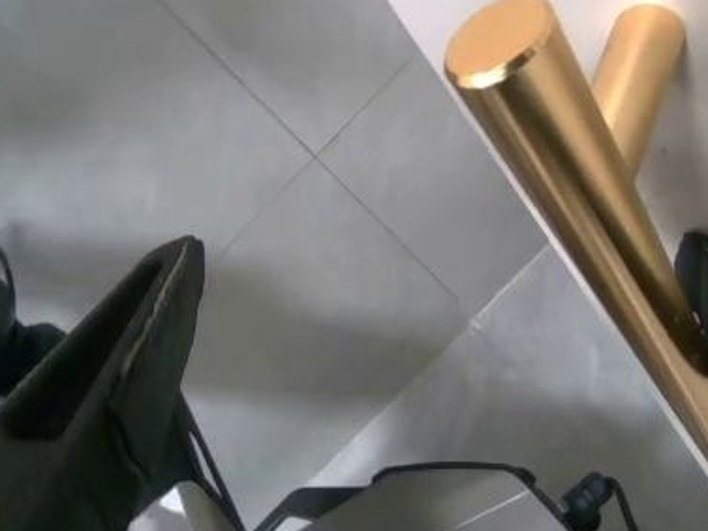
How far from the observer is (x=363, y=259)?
0.78 m

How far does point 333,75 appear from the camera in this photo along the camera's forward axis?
643mm

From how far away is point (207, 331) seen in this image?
757 mm

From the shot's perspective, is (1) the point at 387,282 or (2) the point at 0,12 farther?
(1) the point at 387,282

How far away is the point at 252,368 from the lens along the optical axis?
811 mm

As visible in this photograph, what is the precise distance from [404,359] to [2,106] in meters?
0.59

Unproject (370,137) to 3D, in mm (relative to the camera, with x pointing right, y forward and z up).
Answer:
(21, 696, 144)

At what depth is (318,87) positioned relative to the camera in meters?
0.64

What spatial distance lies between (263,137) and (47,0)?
220 mm

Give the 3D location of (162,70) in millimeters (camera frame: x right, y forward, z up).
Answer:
(-177, 587, 182)

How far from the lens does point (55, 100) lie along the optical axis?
1.881ft

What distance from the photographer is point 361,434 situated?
963mm

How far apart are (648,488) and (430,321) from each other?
0.35 m

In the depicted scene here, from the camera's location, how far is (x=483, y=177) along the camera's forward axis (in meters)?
0.78

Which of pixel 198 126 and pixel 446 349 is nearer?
pixel 198 126

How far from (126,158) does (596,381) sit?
609 mm

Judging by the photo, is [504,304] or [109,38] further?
[504,304]
